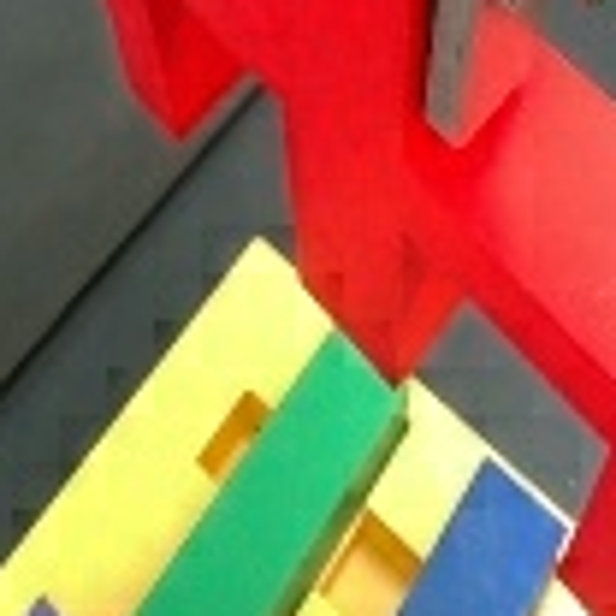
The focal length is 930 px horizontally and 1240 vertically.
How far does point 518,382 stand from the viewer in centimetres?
45.9

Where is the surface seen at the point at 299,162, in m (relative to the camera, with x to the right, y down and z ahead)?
(-0.002, -0.022, 0.186)

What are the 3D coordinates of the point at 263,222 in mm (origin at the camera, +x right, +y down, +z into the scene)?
(-24, -35, 500)

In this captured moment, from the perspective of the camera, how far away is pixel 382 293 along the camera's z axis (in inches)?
7.46

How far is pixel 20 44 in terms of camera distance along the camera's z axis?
1.468ft

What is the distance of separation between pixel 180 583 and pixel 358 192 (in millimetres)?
197

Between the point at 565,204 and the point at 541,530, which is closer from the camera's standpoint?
the point at 565,204

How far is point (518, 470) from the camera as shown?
441mm

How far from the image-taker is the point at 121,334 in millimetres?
474

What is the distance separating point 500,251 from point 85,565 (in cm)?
26.6

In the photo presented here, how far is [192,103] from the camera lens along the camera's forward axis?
0.789ft

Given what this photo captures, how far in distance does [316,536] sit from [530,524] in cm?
7.8

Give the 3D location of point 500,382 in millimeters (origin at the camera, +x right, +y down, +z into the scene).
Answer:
(95, 27, 460)

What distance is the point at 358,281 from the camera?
0.645 ft

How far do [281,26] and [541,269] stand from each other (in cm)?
5.5

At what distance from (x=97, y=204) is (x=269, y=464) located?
17.3 centimetres

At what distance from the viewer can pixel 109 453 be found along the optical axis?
0.39m

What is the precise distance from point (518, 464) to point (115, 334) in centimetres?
20.4

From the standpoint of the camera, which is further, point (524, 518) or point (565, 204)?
point (524, 518)

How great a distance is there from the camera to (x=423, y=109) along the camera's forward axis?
5.96 inches
